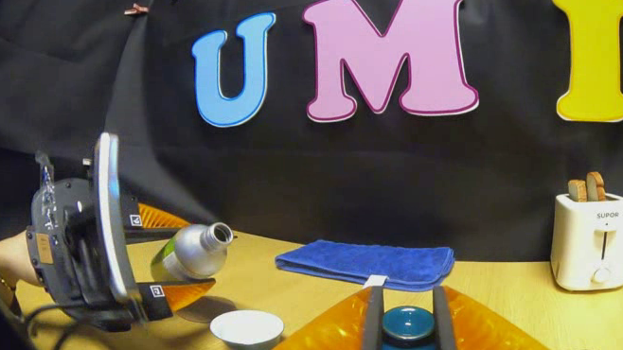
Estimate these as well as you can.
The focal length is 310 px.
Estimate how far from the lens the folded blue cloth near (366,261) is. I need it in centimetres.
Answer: 62 centimetres.
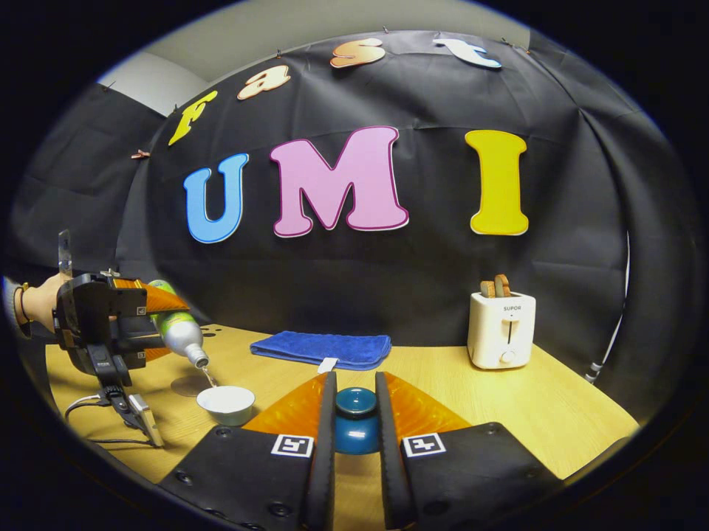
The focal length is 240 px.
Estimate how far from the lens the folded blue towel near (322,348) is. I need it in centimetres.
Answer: 59 centimetres.
